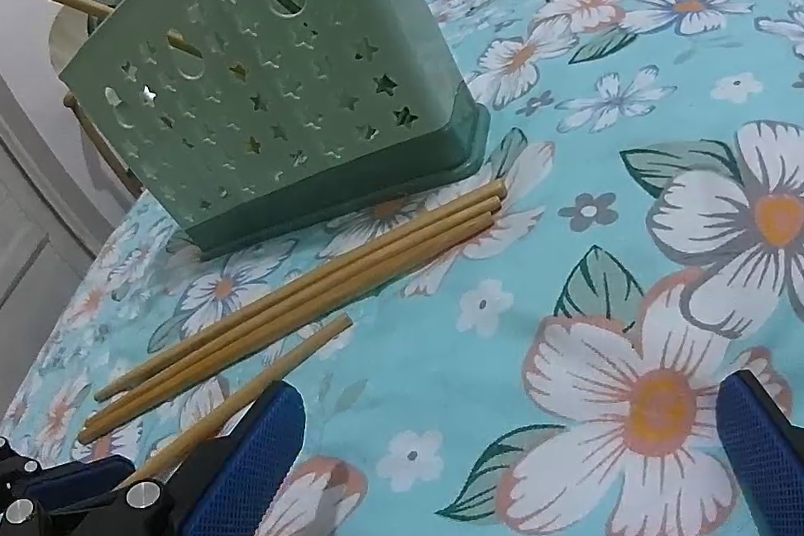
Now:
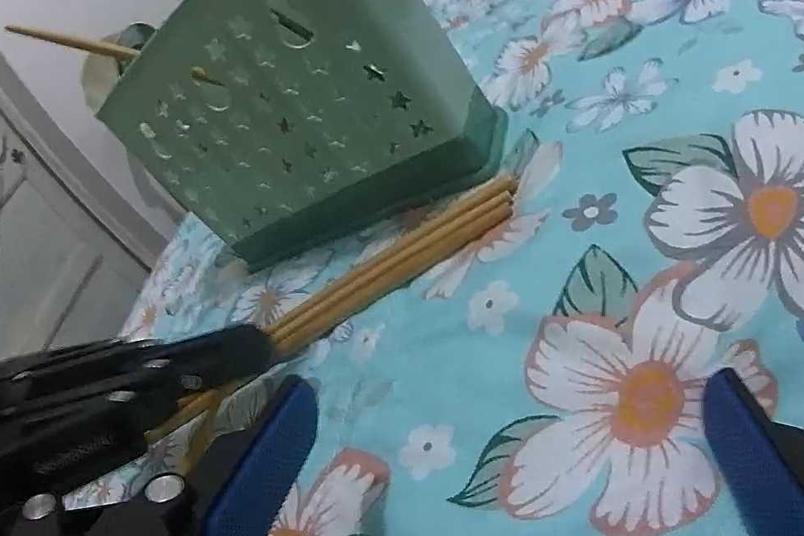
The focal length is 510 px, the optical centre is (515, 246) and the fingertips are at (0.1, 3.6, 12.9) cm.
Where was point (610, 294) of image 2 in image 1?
[614, 297]
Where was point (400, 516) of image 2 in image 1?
[380, 530]
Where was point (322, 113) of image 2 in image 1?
[300, 91]
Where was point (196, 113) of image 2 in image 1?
[165, 81]
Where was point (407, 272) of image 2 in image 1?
[389, 267]
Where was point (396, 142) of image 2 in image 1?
[376, 129]
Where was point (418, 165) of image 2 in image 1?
[397, 156]
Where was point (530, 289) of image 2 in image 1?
[526, 288]
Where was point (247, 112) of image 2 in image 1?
[220, 83]
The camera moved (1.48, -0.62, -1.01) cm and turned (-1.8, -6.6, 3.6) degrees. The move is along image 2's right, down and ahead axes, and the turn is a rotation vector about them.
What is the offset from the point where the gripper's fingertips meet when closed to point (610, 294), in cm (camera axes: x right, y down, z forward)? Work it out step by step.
In image 1: (614, 297)
Lens distortion: small
Without the rotation = (614, 297) rotated by (1.8, 6.6, -3.6) degrees = (679, 274)
Disparity in x = 679 − 610 = 69 px
Pixels from centre = 679 − 515 = 164 px
Depth = (focal length × move right − pixels from centre × move ahead) ÷ disparity = (510 × 1.48 − 164 × (-1.01)) ÷ 69 = (754.8 − (-165.64)) ÷ 69 = 920.44 ÷ 69 = 13.3 cm
Right of the camera = (x − centre x) × depth ÷ focal length = (610 − 515) × 13.3 ÷ 510 = 2.5 cm
Down from the camera = (y − centre y) × depth ÷ focal length = (294 − 246) × 13.3 ÷ 510 = 1.3 cm
Offset = (right, down, depth) − fingertips = (2.5, 1.3, 13.3) − (0.1, 3.6, 12.9) = (2.4, -2.3, 0.4) cm
Is that point where the fingertips would close? no
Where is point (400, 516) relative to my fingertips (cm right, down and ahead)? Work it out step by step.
In image 1: (380, 530)
Lens distortion: large, but it has little effect on this depth
Without the rotation = (380, 530) rotated by (1.8, 6.6, -3.6) degrees = (460, 509)
Disparity in x = 460 − 400 = 60 px
Pixels from centre = 460 − 515 = -55 px
Depth = (focal length × move right − pixels from centre × move ahead) ÷ disparity = (510 × 1.48 − (-55) × (-1.01)) ÷ 60 = (754.8 − 55.55) ÷ 60 = 699.25 ÷ 60 = 11.7 cm
Right of the camera ≈ -3.0 cm
Down from the camera ≈ 7.0 cm
Offset = (right, down, depth) − fingertips = (-3.0, 7.0, 11.7) − (0.1, 3.6, 12.9) = (-3.1, 3.4, -1.2) cm
Is that point where the fingertips would close? no
